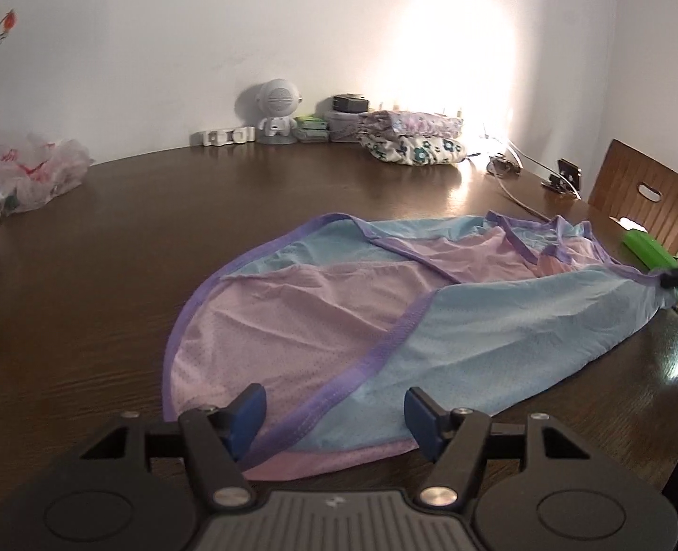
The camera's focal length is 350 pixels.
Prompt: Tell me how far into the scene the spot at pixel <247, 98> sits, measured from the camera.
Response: 647 millimetres

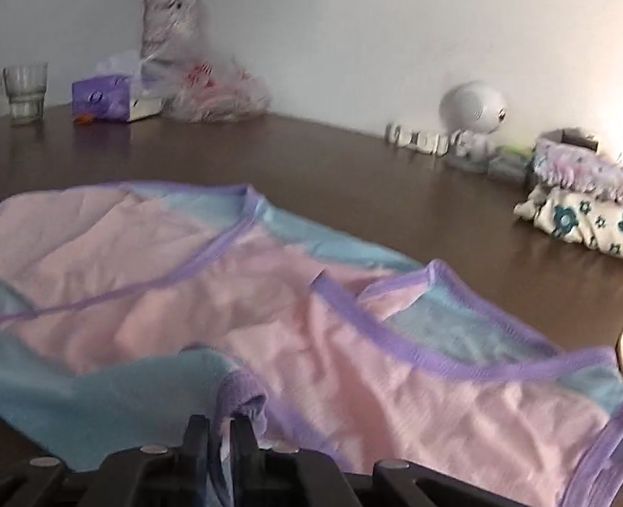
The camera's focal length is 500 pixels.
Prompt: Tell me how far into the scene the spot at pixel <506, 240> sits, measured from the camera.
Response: 463 millimetres

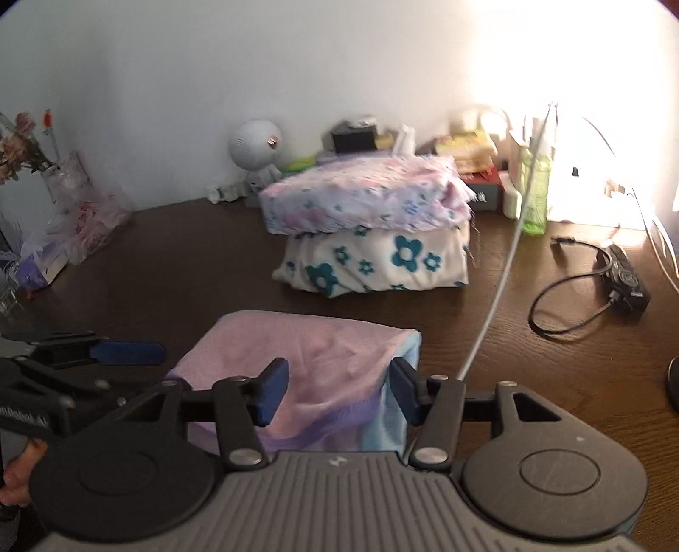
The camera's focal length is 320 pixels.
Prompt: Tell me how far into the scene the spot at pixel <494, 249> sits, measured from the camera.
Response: 284 millimetres

